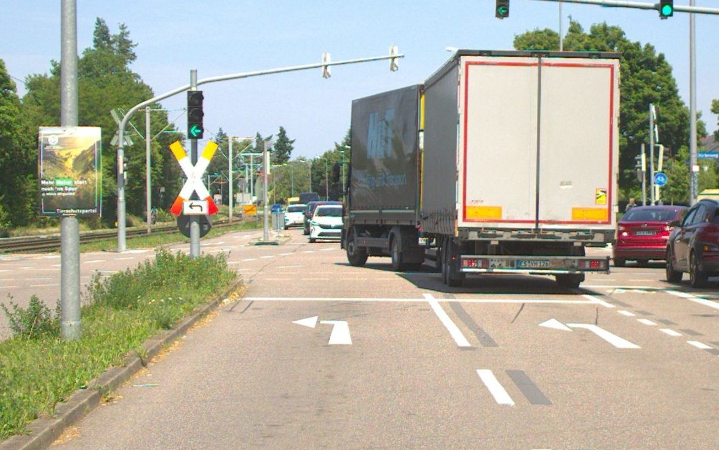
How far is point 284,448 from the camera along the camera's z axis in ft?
42.4

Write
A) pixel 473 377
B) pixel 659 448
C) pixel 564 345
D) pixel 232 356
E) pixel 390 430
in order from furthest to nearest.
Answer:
pixel 564 345 > pixel 232 356 > pixel 473 377 > pixel 390 430 > pixel 659 448

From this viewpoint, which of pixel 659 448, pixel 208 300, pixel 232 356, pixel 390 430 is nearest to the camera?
pixel 659 448

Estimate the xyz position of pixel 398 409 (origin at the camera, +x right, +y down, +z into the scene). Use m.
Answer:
(0.28, 1.34, 15.37)

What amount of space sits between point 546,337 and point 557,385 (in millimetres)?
5748

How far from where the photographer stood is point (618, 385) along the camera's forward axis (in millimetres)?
17566

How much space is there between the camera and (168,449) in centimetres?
1282

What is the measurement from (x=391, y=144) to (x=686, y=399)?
29646mm

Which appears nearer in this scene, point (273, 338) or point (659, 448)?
point (659, 448)

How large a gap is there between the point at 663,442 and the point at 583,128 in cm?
1936

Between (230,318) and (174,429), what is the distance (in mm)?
11877

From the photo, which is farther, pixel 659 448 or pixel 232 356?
pixel 232 356

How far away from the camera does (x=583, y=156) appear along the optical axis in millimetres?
32549

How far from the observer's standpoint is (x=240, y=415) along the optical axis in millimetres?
14831

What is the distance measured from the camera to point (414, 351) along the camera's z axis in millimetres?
20863

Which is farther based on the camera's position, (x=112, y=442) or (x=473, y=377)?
(x=473, y=377)

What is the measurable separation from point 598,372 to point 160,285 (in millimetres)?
8382

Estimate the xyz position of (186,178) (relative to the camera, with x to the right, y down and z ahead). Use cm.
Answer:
(-289, -77, 3528)

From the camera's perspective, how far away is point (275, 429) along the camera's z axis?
550 inches

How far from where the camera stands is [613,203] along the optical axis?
32.6m

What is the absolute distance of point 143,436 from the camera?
1349 cm

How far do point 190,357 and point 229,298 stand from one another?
875cm

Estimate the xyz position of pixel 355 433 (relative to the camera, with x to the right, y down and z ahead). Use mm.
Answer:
(-27, 1354, 13772)
